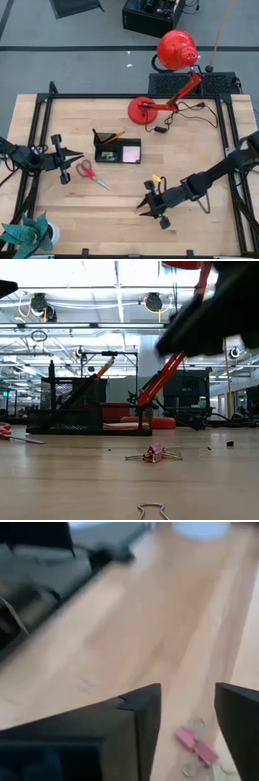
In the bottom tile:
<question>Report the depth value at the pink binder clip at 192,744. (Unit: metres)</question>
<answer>~0.16 m</answer>
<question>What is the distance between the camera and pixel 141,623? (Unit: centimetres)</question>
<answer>~24 cm</answer>
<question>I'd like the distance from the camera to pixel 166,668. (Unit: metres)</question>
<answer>~0.20 m</answer>
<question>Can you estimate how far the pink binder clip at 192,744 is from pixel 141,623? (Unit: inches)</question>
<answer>~5 in</answer>
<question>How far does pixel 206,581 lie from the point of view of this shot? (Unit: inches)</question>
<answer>~11 in</answer>
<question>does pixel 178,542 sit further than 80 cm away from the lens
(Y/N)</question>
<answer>N</answer>
